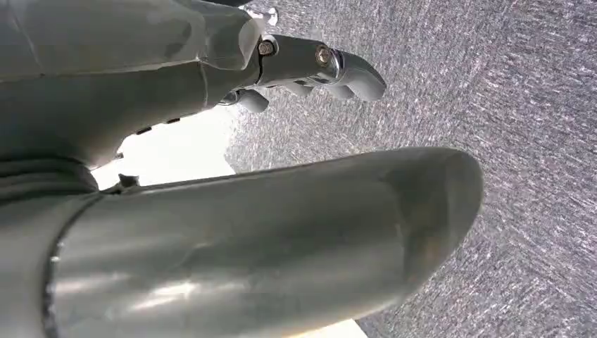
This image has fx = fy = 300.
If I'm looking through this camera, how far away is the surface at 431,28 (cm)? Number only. 58.9
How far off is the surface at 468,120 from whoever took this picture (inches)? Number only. 22.8
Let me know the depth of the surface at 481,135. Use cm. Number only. 56.9
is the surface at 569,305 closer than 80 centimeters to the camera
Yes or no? Yes.
